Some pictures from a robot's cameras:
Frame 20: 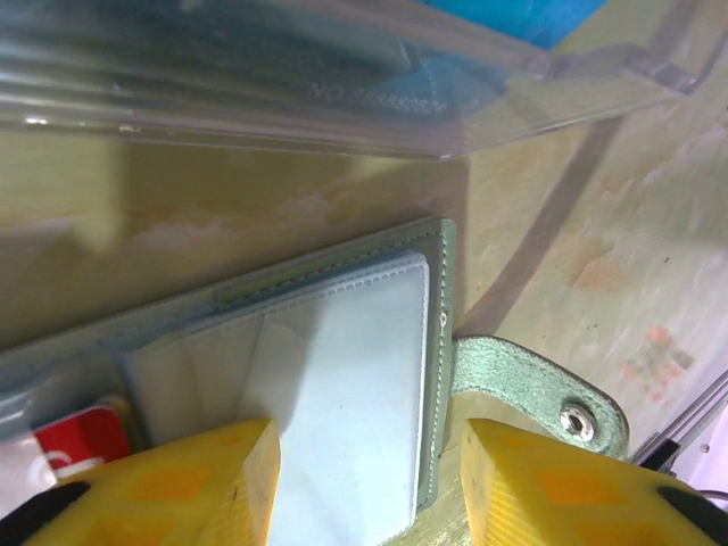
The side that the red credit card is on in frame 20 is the left.
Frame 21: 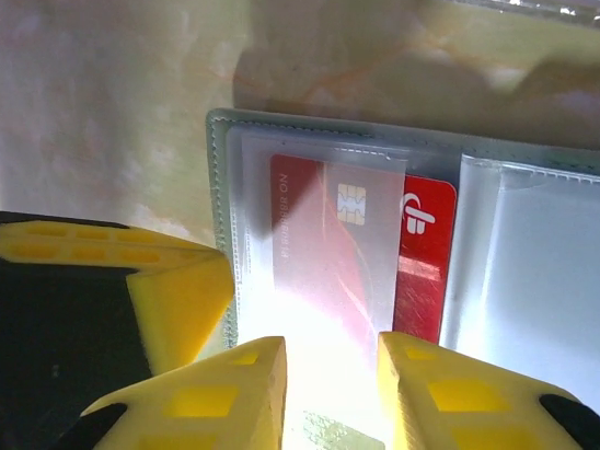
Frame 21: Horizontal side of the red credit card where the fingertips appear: left
